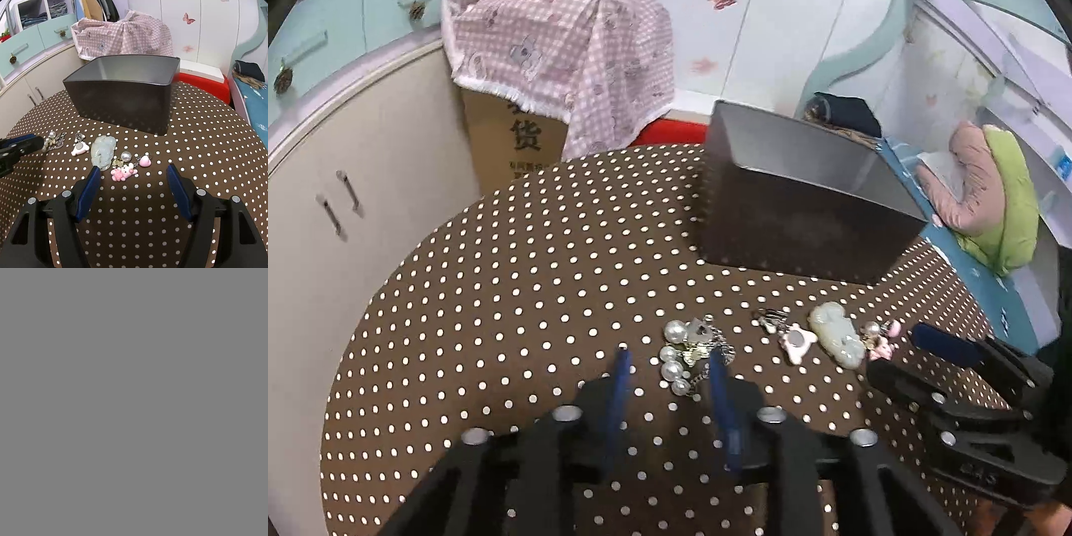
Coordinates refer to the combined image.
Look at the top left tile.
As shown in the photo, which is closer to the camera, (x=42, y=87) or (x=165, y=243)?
(x=165, y=243)

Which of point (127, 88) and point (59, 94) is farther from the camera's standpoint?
point (59, 94)

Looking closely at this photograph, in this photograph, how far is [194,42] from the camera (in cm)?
96.6

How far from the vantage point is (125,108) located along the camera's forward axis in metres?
0.142

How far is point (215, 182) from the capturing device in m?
0.106

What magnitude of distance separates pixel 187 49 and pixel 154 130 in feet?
4.579

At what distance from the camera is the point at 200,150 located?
133mm

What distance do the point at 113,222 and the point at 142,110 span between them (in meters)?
0.116

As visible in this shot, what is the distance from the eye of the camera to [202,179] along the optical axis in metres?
0.112

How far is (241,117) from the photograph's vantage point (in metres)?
0.156

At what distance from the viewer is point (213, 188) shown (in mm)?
103

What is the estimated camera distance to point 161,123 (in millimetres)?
137

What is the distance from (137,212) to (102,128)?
0.383 ft

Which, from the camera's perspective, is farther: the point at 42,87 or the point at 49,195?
the point at 42,87

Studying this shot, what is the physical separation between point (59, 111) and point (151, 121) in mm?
185

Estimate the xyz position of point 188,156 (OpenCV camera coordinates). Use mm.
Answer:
(61, 25, 131)

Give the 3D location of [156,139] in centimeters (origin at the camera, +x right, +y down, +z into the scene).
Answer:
(2.6, 0.7, 15.0)
